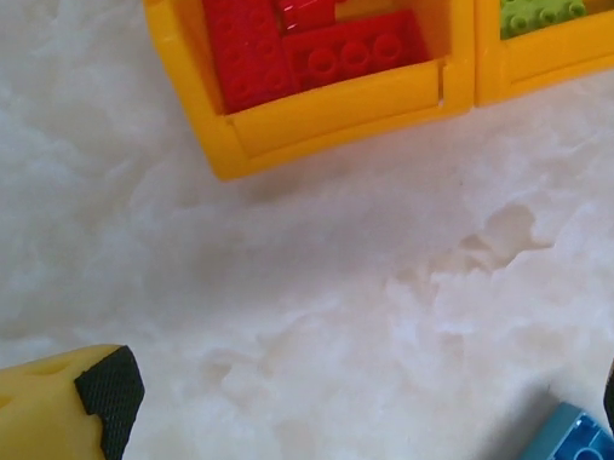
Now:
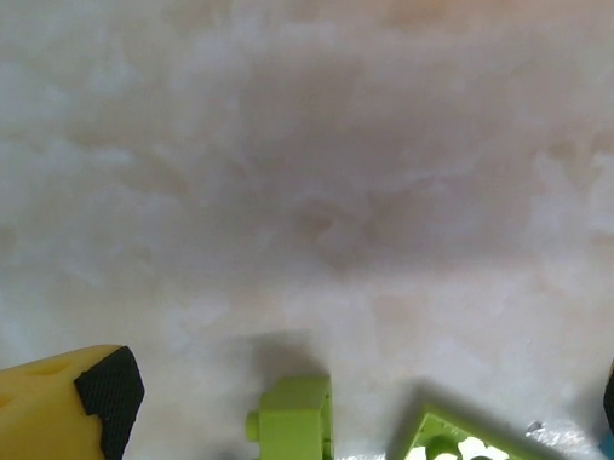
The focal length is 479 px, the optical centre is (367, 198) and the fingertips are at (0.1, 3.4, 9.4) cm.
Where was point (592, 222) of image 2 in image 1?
[439, 327]
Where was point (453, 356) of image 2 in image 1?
out of view
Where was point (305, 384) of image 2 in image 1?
out of view
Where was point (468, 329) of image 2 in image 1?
[357, 437]
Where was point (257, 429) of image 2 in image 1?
out of view
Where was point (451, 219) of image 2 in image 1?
[328, 346]
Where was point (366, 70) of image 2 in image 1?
[243, 237]
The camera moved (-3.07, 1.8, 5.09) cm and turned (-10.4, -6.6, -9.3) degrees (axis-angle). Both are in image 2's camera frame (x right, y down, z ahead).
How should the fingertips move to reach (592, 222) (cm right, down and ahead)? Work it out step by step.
Same point in image 1: (439, 327)
Lens distortion: small
Corrected for the turn = (439, 327) rotated by (10.4, 6.6, 9.3) degrees = (478, 253)
Disparity in x = 478 − 592 = -114 px
Pixels from centre = 478 − 367 = 111 px
Depth = (focal length × move right − pixels from centre × move ahead) / disparity = (479 × (-3.07) − 111 × 5.09) / (-114) = (-1470.53 − 564.99) / (-114) = -2035.52 / (-114) = 17.9 cm
Right of the camera = (x − centre x) × depth / focal length = (592 − 367) × 17.9 / 479 = 8.4 cm
Down from the camera = (y − centre y) × depth / focal length = (222 − 198) × 17.9 / 479 = 0.9 cm
Offset = (right, down, depth) − fingertips = (8.4, 0.9, 17.9) − (0.1, 3.4, 9.4) = (8.3, -2.5, 8.5) cm
If I closed now, would that point be between the fingertips? no
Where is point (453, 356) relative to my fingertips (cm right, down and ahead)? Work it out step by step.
Same point in image 1: out of view, so can't triangulate
Depth ≈ 17.6 cm
Right of the camera = (x − centre x) × depth / focal length = (453 − 367) × 17.6 / 479 = 3.2 cm
Down from the camera = (y − centre y) × depth / focal length = (356 − 198) × 17.6 / 479 = 5.8 cm
Offset = (right, down, depth) − fingertips = (3.2, 5.8, 17.6) − (0.1, 3.4, 9.4) = (3.1, 2.4, 8.2) cm
If I closed now, would that point be between the fingertips? no
